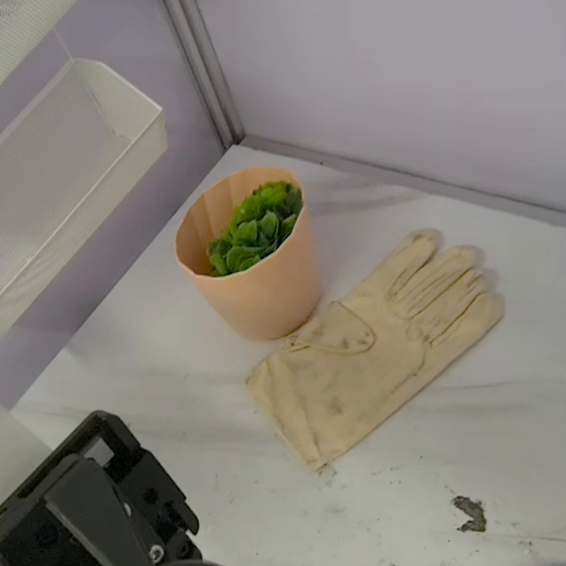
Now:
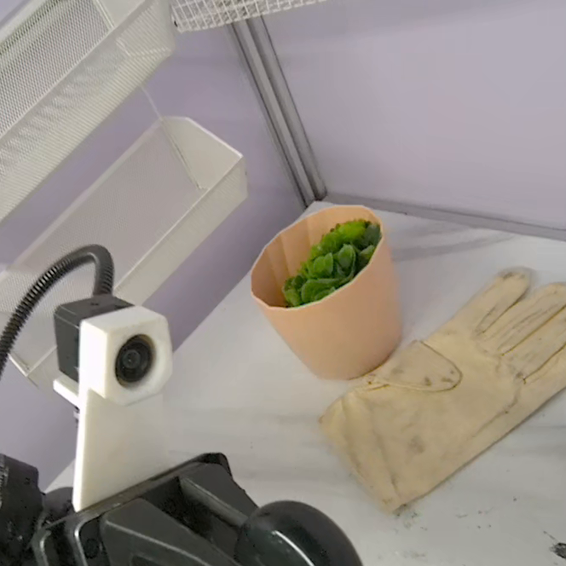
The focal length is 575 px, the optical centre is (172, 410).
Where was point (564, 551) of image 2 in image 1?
[462, 504]
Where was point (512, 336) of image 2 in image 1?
[421, 299]
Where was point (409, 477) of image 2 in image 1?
[330, 437]
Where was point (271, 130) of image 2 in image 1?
[188, 69]
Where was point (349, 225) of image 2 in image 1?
[271, 188]
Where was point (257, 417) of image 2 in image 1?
[186, 377]
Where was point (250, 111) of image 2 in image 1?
[165, 47]
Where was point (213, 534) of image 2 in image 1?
moved
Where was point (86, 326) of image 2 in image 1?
moved
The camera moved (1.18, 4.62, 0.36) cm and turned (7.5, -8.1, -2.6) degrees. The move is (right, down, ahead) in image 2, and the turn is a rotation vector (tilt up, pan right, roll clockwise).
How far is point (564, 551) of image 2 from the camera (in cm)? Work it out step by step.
Same point in image 1: (462, 504)
Lens distortion: small, but non-square pixels can throw off triangulation
Estimated depth ~ 41.1 cm
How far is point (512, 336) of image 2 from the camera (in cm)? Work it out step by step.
Same point in image 1: (421, 299)
Lens distortion: small, but non-square pixels can throw off triangulation
Estimated depth ~ 52.2 cm
